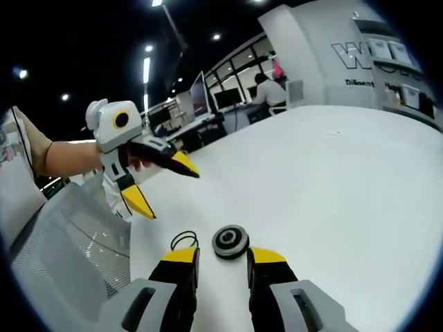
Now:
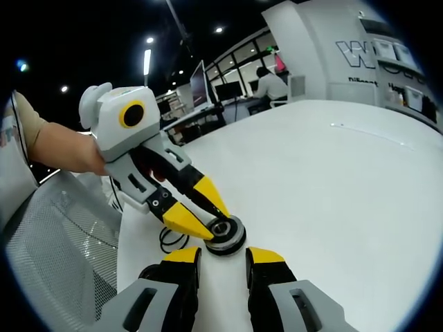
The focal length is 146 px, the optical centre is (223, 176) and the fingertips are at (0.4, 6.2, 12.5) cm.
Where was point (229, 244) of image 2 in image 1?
[234, 251]
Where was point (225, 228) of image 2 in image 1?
[231, 237]
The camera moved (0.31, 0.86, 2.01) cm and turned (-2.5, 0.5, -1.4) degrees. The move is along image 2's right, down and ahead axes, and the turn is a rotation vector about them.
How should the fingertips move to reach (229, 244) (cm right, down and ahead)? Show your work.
Same point in image 1: (234, 251)
Lens distortion: small
Without the rotation = (234, 251) rotated by (2.5, -0.5, 1.4) degrees = (231, 243)
Parallax in x = 231 - 229 = 2 px, too small to triangulate
Depth: about 12.0 cm
Right of the camera: about 0.6 cm
Down from the camera: about 6.1 cm
Offset = (right, down, depth) - fingertips = (0.6, 6.1, 12.0) - (0.4, 6.2, 12.5) = (0.2, -0.1, -0.5) cm
If I closed now, would that point be between the fingertips? yes
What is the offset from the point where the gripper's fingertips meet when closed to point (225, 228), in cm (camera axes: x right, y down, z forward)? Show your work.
Same point in image 1: (231, 237)
Lens distortion: small
Without the rotation = (231, 237) rotated by (2.5, -0.5, 1.4) degrees = (228, 230)
Parallax in x = 228 - 225 = 3 px, too small to triangulate
Depth: about 13.3 cm
Right of the camera: about 0.3 cm
Down from the camera: about 5.0 cm
Offset = (right, down, depth) - fingertips = (0.3, 5.0, 13.3) - (0.4, 6.2, 12.5) = (-0.1, -1.2, 0.8) cm
If I closed now, would that point be between the fingertips? maybe
